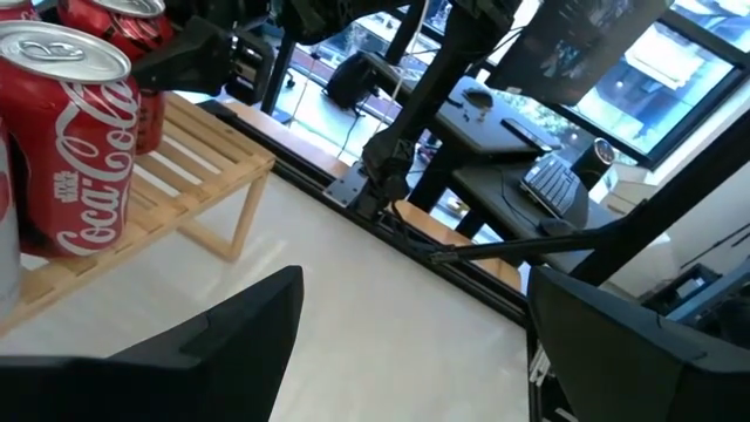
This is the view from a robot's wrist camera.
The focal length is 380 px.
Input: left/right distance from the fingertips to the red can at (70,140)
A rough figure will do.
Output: 16 cm to the left.
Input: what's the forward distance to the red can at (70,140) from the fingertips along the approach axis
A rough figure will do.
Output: 8 cm.
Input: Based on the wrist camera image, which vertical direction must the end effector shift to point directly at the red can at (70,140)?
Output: Up.
